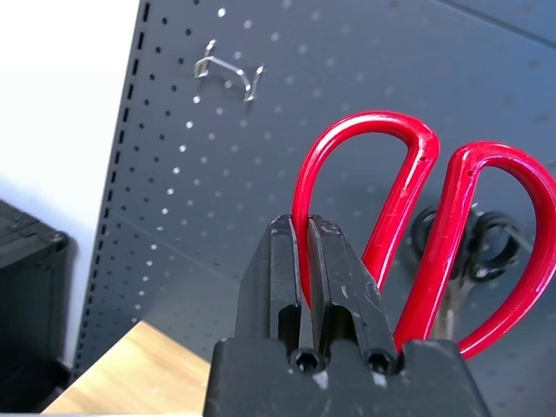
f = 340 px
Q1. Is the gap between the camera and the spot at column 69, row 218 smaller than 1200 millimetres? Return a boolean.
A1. True

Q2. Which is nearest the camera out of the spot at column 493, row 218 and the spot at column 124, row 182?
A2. spot at column 493, row 218

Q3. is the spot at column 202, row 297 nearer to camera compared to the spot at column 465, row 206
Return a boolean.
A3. False

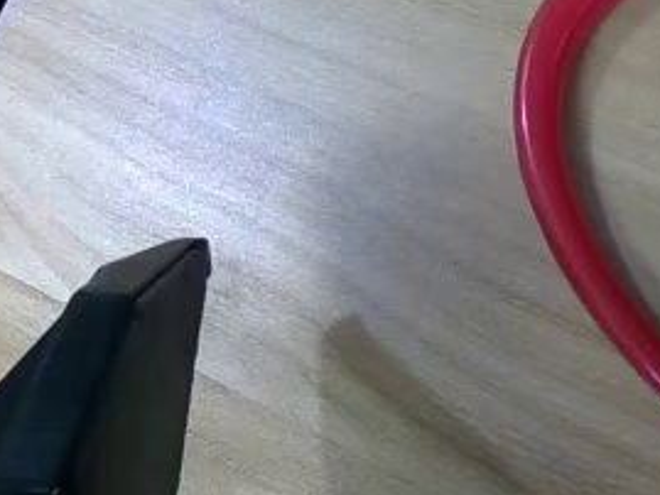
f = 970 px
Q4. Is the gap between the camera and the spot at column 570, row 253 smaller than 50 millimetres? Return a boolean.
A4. False

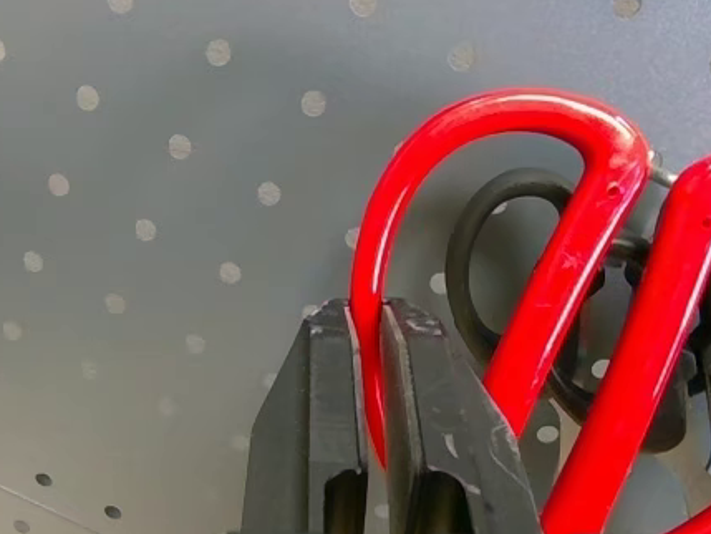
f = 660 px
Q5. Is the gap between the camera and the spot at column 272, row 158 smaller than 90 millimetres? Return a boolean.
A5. False

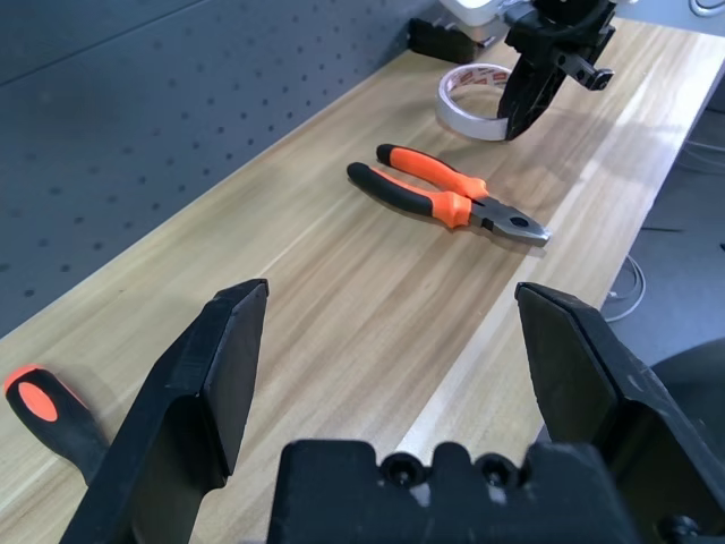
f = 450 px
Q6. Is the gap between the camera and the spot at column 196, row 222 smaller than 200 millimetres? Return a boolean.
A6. False

